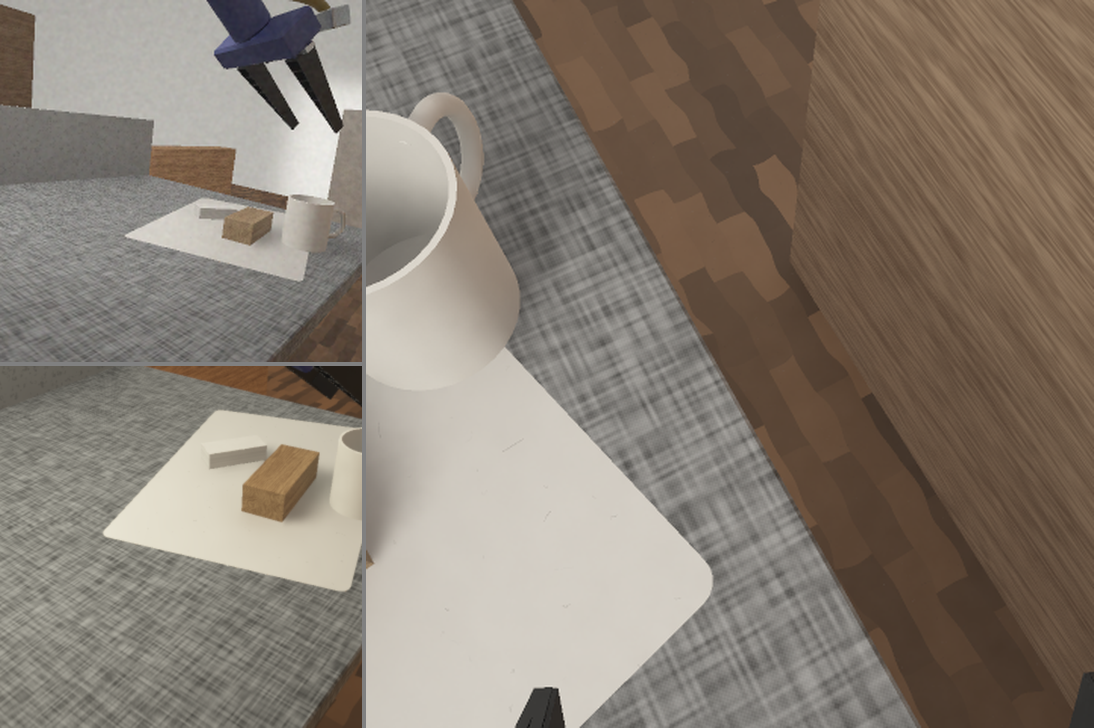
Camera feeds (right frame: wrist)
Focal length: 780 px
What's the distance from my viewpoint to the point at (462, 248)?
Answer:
It's roughly 31 cm from the lens.
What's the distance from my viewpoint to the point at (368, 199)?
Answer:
It's roughly 36 cm from the lens.
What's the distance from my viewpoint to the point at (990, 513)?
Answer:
It's roughly 94 cm from the lens.
